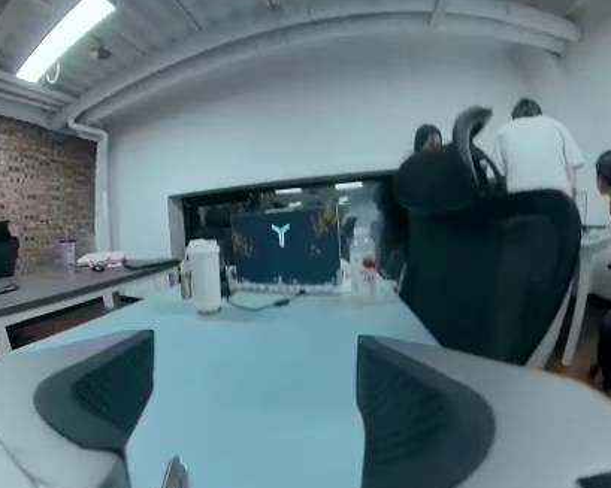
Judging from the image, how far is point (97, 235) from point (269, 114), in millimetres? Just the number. 2286
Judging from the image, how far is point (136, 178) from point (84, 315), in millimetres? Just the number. 1550
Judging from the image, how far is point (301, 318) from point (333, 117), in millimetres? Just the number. 1740
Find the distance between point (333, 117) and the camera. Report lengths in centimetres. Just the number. 174.1
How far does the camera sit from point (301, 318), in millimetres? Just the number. 546
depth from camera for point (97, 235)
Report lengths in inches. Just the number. 73.0
